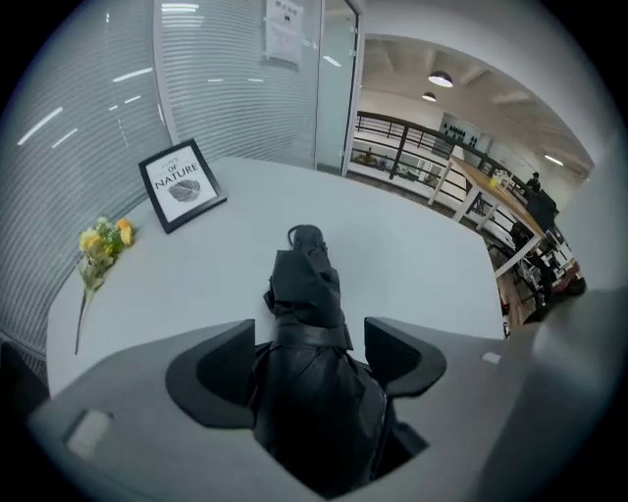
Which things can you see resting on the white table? I can see a folded black umbrella, a black picture frame and some yellow and orange flowers.
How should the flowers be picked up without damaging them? Hold them gently by the stem and avoid squeezing the petals.
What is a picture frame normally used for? It is used to display and protect a picture, photo or print.
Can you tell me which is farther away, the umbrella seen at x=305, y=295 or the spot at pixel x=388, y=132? the spot at pixel x=388, y=132
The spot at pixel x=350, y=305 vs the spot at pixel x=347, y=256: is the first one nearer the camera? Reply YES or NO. YES
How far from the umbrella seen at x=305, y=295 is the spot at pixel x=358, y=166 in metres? 2.836 metres
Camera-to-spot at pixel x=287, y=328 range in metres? 0.097 metres
